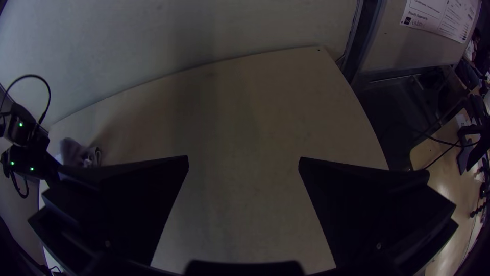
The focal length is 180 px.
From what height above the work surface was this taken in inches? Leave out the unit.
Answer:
11.5
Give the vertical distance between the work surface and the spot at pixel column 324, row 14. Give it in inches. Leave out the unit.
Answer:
3.7
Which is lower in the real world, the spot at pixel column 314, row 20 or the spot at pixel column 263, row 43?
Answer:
spot at pixel column 263, row 43
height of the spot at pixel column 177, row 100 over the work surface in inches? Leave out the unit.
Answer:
0.0
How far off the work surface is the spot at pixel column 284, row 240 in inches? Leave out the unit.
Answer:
0.0
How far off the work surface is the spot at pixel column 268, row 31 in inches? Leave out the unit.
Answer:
2.1
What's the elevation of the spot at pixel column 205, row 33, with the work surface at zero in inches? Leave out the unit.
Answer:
3.2
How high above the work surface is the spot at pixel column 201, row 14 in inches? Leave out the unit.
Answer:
5.3
